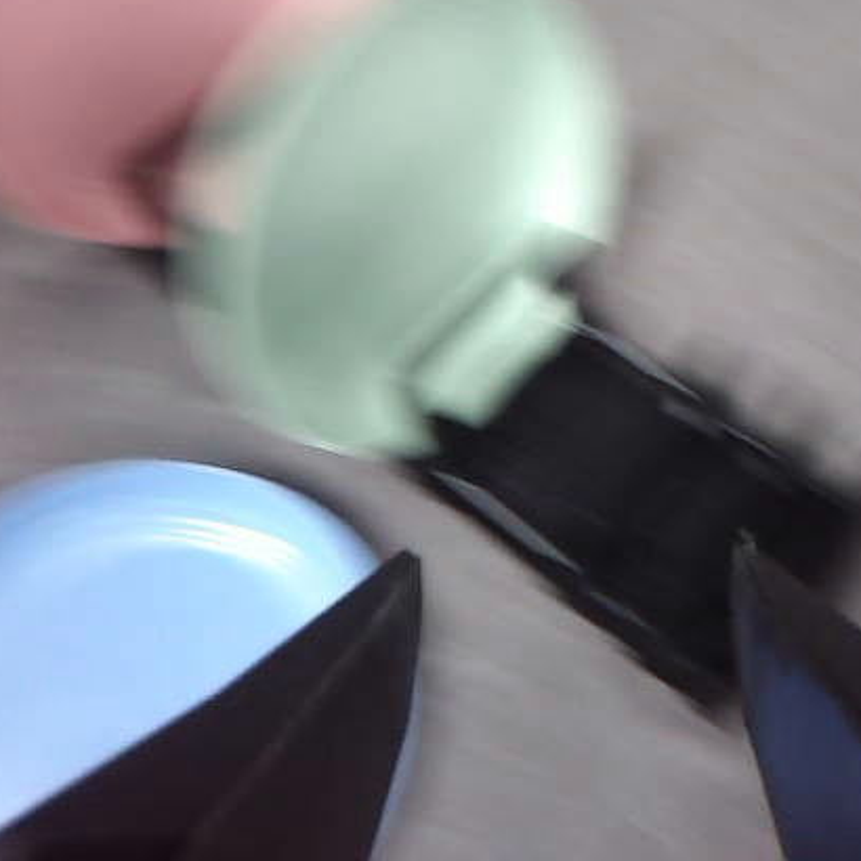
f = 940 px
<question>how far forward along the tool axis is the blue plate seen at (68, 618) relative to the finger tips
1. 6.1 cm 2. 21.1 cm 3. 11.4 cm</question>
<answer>2. 21.1 cm</answer>
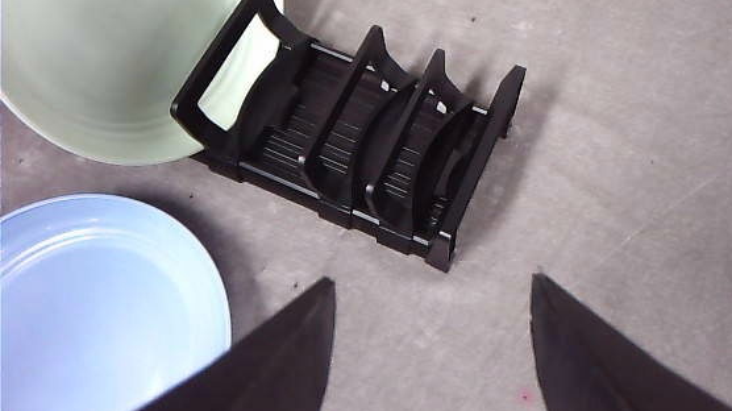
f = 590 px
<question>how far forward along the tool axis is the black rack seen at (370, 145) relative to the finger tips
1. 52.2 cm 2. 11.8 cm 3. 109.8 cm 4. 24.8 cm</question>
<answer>4. 24.8 cm</answer>
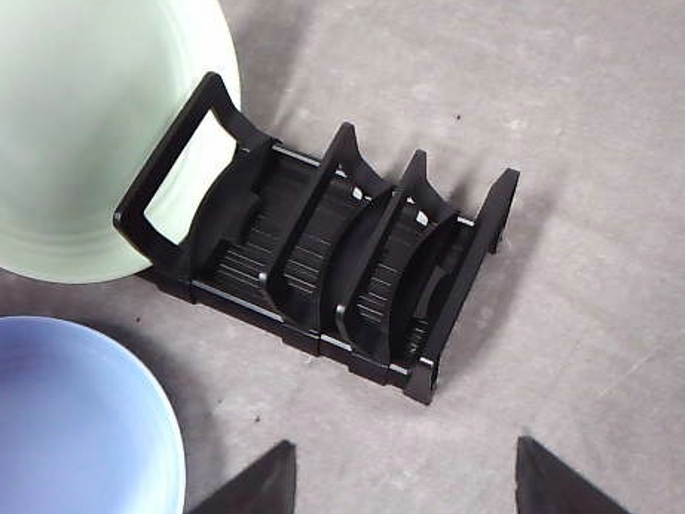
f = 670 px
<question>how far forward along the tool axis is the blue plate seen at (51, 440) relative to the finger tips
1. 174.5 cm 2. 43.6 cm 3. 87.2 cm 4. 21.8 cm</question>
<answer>4. 21.8 cm</answer>
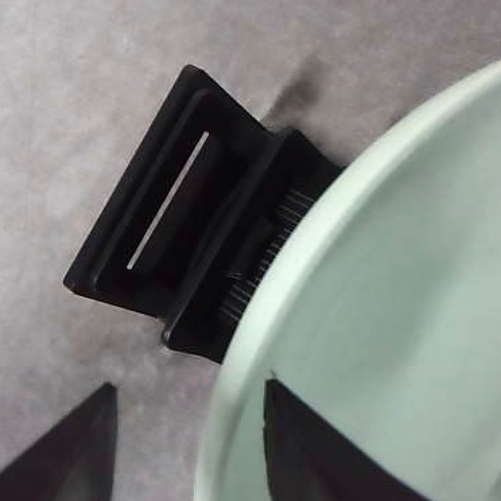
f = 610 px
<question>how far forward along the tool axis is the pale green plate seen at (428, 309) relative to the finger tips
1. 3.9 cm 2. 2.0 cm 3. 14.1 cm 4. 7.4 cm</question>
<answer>1. 3.9 cm</answer>
